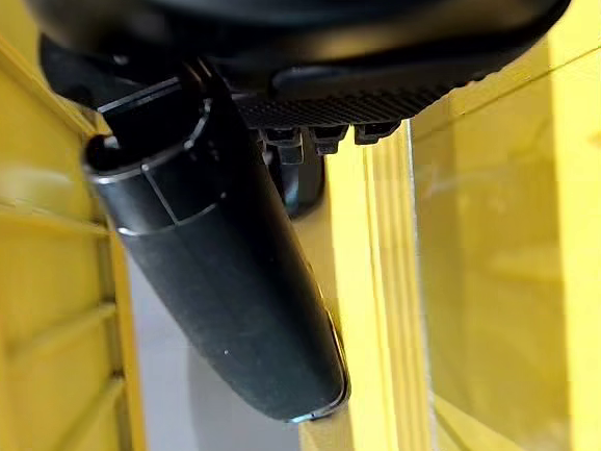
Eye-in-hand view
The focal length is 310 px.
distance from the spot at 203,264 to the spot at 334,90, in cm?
approx. 4.7 cm
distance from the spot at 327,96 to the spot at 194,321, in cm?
approx. 6.3 cm
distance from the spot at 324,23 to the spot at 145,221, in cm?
approx. 4.9 cm
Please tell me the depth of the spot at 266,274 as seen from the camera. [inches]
approx. 3.0 in
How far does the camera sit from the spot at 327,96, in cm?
approx. 6.9 cm
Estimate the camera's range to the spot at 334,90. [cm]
approx. 6.6 cm
